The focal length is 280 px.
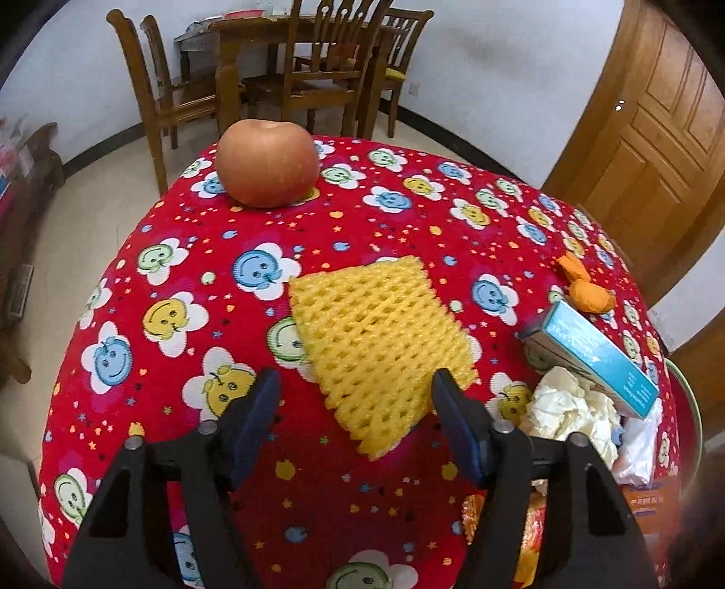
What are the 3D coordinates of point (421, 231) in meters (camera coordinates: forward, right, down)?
(0.194, 0.045, -0.049)

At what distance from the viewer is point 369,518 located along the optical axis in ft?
0.30

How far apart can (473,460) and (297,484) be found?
0.235ft

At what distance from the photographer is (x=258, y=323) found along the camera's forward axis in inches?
5.24

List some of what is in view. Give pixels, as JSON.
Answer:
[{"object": "yellow foam net", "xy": [381, 344]}]

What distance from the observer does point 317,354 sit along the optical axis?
118 millimetres

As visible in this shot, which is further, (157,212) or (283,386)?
(157,212)

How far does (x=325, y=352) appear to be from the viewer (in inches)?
4.68

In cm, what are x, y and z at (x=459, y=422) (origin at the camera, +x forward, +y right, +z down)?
(8.1, 3.3, 4.0)

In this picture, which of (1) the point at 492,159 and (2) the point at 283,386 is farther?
(1) the point at 492,159

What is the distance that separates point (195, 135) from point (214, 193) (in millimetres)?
1786

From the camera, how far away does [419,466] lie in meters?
0.11

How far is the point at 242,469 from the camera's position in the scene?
0.216ft

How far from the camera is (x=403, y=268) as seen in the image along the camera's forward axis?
149mm

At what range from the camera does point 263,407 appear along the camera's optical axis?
0.09 m

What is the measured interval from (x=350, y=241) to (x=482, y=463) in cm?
14.6

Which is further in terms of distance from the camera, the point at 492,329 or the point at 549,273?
the point at 549,273

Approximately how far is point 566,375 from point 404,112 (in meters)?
2.20
